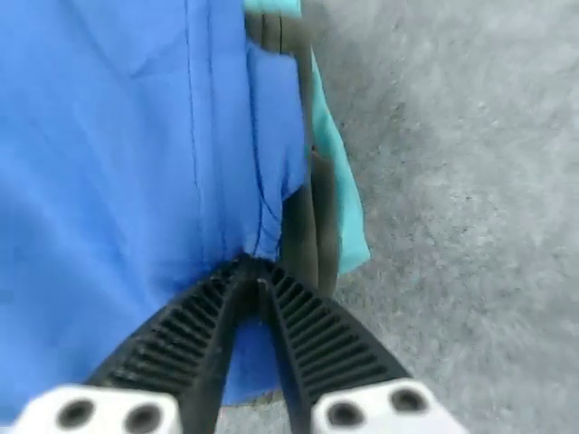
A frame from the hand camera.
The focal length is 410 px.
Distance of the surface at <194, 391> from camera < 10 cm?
yes
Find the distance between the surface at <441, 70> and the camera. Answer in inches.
7.3 in
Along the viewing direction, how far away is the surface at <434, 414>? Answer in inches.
2.9 in
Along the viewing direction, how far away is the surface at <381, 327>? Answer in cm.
17.8 cm
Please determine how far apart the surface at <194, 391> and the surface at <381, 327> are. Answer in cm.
11.4 cm
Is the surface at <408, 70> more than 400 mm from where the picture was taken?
no
